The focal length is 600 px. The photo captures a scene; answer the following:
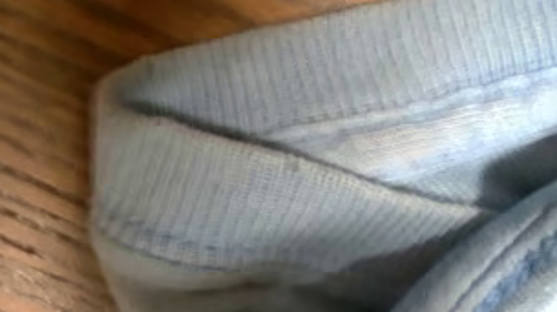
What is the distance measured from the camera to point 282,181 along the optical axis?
78mm

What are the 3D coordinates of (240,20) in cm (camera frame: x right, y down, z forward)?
(-0.5, -1.6, 7.3)

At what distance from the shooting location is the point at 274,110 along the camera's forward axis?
0.075 meters

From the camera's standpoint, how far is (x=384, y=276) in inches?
3.39

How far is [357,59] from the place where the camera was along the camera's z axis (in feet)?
0.243

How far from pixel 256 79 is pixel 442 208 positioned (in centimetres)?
3.2

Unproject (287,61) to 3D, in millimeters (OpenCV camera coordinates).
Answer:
(1, -12, 73)

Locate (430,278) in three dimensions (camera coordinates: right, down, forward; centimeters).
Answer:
(2.2, 1.8, 8.6)

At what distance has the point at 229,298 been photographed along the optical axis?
0.085 metres

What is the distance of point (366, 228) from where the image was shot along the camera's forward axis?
82 mm

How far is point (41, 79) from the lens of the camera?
7.3cm

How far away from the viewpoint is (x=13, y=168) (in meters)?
0.077

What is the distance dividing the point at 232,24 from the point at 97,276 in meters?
0.041

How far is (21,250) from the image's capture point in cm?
8.2

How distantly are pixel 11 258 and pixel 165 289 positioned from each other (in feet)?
0.073

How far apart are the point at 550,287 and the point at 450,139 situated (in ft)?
0.092

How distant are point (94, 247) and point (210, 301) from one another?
0.061 feet

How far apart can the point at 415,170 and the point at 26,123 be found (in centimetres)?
5.1
